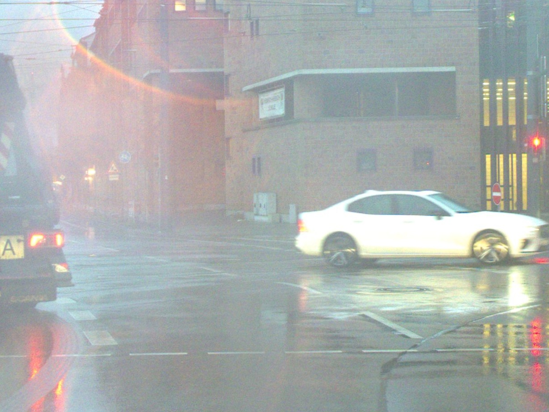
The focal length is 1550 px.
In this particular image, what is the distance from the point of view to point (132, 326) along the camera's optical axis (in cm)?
1906

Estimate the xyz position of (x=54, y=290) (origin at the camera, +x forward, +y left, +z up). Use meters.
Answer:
(18.99, 2.68, -1.02)

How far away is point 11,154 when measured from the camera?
63.3ft

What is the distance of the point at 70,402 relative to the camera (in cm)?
1901

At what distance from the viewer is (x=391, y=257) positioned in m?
28.8

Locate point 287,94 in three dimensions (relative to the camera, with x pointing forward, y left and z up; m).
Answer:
(72.42, -0.63, 5.15)

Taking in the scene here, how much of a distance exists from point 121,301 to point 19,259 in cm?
132

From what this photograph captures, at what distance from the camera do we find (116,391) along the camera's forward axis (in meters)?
19.1

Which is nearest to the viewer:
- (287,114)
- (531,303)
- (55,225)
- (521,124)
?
(55,225)

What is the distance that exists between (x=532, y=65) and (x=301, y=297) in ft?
127

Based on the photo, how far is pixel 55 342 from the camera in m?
19.0

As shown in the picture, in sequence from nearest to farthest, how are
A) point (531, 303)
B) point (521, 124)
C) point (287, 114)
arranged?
point (531, 303) → point (521, 124) → point (287, 114)

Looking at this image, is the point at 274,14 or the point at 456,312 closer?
the point at 456,312

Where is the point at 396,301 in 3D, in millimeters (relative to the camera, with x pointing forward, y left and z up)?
(28730, -2262, -1747)

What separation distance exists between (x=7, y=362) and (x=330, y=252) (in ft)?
38.3

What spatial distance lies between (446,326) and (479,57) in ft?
128

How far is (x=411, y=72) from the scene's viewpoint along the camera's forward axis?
6724 cm

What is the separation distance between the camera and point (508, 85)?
2615 inches

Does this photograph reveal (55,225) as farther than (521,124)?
No

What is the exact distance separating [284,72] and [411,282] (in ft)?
146

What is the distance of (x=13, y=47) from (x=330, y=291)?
11614mm

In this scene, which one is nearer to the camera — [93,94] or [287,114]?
[93,94]

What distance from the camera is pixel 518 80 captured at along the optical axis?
2599 inches
